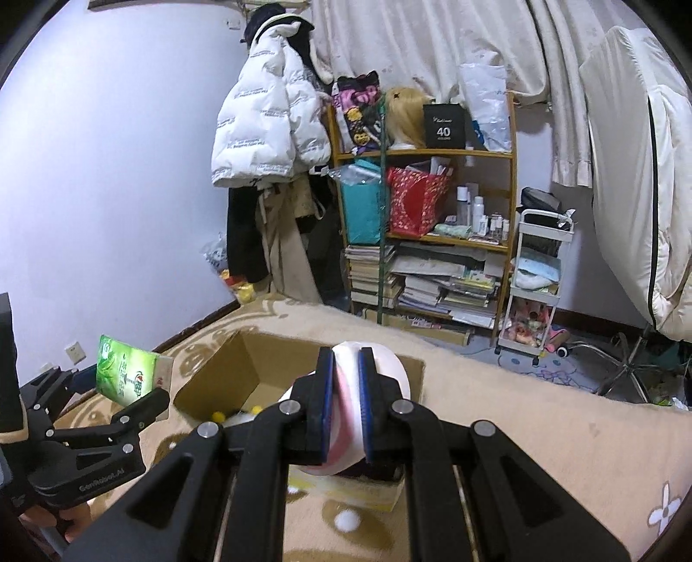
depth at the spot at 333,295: 134 centimeters.
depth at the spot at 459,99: 74 centimeters.
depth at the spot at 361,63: 88 centimeters.
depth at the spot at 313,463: 6 centimeters.
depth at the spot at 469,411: 31 centimeters.
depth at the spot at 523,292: 79 centimeters.
